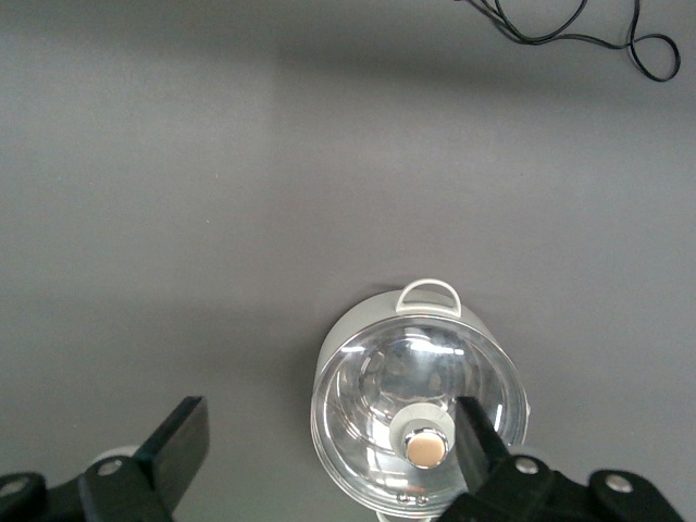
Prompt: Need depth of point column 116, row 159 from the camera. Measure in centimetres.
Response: 55.9 cm

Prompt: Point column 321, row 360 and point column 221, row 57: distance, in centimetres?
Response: 40.8 cm

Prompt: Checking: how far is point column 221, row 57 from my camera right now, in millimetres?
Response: 540 mm

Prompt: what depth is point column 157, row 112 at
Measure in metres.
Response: 0.550 m

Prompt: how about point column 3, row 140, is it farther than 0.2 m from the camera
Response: yes

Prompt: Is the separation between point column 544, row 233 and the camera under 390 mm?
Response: no

